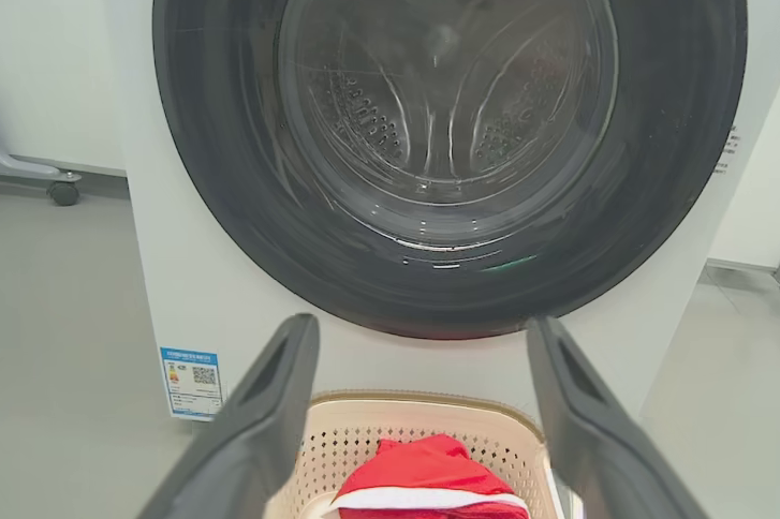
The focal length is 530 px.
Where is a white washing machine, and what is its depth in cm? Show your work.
Position in the image: (449, 57)
Opposite edges: (123, 143), (752, 143)
Size in pixels = 752 - 123 = 629 px
Actual size ~ 57.3 cm
Distance from the camera = focal length * actual size / size in pixels = 530 * 57.3 / 629 = 48.3 cm
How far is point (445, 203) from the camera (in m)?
0.530
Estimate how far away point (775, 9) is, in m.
0.411
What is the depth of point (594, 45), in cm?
44.3
